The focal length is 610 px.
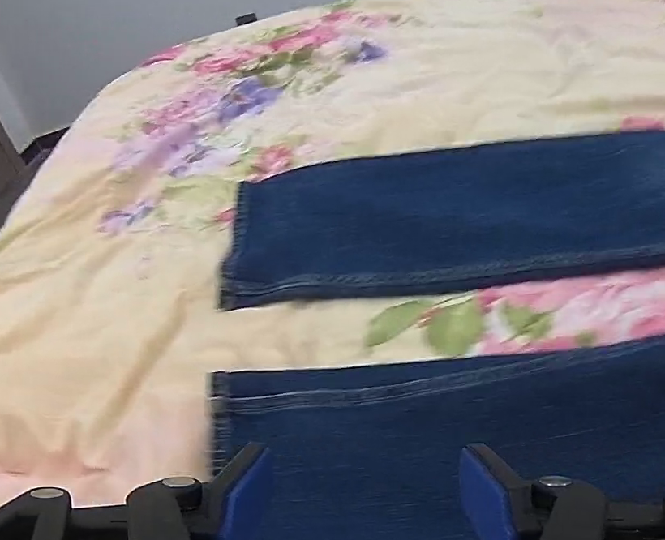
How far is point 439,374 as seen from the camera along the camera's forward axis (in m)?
0.36

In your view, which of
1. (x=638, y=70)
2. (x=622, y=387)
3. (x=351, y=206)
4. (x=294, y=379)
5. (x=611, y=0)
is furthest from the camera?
(x=611, y=0)

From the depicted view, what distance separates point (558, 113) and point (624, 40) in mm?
219

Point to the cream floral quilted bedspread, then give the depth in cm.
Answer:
(53, 339), 48.9 cm

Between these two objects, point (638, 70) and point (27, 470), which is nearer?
point (27, 470)

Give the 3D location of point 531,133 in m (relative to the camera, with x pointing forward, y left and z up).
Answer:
(0.555, -0.190, 0.134)

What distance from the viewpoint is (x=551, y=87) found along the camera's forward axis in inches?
24.02

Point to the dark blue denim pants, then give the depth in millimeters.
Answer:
[645,420], 298 millimeters

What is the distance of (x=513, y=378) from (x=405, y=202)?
0.688ft

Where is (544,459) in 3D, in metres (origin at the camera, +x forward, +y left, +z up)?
(0.304, -0.115, -0.102)

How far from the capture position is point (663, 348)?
0.32 m

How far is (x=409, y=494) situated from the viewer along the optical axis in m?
0.31

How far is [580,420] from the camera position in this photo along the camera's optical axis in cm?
31.1

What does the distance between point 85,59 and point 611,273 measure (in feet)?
8.46

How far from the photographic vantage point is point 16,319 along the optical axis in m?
0.52

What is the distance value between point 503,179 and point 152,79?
69.7 cm

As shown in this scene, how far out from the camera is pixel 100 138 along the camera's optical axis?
796 millimetres

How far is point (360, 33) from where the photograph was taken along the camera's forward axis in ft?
2.87

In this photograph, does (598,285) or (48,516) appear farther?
(598,285)
